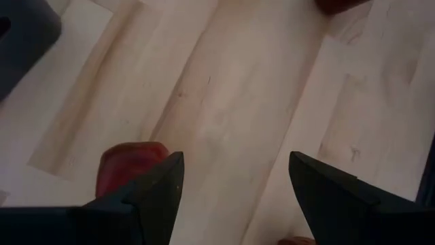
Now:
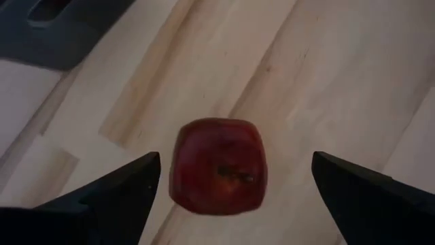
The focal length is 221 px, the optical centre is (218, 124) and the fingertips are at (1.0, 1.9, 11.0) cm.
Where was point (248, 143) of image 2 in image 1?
[155, 161]
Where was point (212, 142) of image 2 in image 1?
[126, 164]
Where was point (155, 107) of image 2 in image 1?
[83, 135]
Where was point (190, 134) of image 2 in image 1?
[108, 159]
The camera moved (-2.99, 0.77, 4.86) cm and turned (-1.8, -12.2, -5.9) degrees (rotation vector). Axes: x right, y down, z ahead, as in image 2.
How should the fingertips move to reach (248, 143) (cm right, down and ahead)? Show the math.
In image 1: (155, 161)
Lens distortion: small
With the camera's turn undone = (155, 161) rotated by (1.8, 12.2, 5.9) degrees = (201, 149)
Disparity in x = 201 − 248 = -47 px
Pixels from centre = 201 − 218 = -17 px
Depth = (focal length × move right − pixels from centre × move ahead) ÷ disparity = (221 × (-2.99) − (-17) × 4.86) ÷ (-47) = (-660.79 − (-82.62)) ÷ (-47) = -578.17 ÷ (-47) = 12.3 cm
Right of the camera = (x − centre x) × depth ÷ focal length = (248 − 218) × 12.3 ÷ 221 = 1.7 cm
Down from the camera = (y − centre y) × depth ÷ focal length = (143 − 124) × 12.3 ÷ 221 = 1.1 cm
From the fingertips = (right, down, depth) − fingertips = (1.7, 1.1, 12.3) − (1.0, 1.9, 11.0) = (0.7, -0.8, 1.3) cm
Between the fingers? no
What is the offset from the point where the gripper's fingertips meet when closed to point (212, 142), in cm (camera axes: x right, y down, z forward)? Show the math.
In image 1: (126, 164)
Lens distortion: small
With the camera's turn undone = (126, 164) rotated by (1.8, 12.2, 5.9) degrees = (175, 148)
Disparity in x = 175 − 212 = -37 px
Pixels from centre = 175 − 218 = -43 px
Depth = (focal length × move right − pixels from centre × move ahead) ÷ disparity = (221 × (-2.99) − (-43) × 4.86) ÷ (-37) = (-660.79 − (-208.98)) ÷ (-37) = -451.81 ÷ (-37) = 12.2 cm
Right of the camera = (x − centre x) × depth ÷ focal length = (212 − 218) × 12.2 ÷ 221 = -0.3 cm
Down from the camera = (y − centre y) × depth ÷ focal length = (142 − 124) × 12.2 ÷ 221 = 1.0 cm
From the fingertips = (right, down, depth) − fingertips = (-0.3, 1.0, 12.2) − (1.0, 1.9, 11.0) = (-1.3, -0.9, 1.2) cm
Between the fingers? maybe
